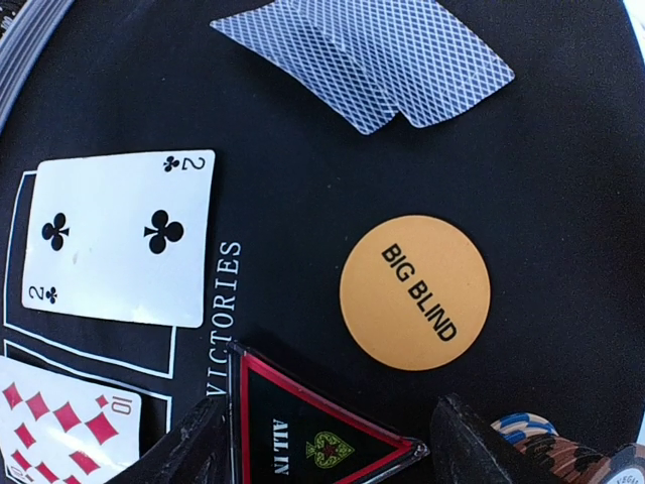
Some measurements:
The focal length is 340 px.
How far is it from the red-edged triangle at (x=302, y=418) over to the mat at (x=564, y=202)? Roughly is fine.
5 in
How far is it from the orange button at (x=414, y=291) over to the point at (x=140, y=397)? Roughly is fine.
4 in
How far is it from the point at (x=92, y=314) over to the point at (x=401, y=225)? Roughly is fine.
4 in
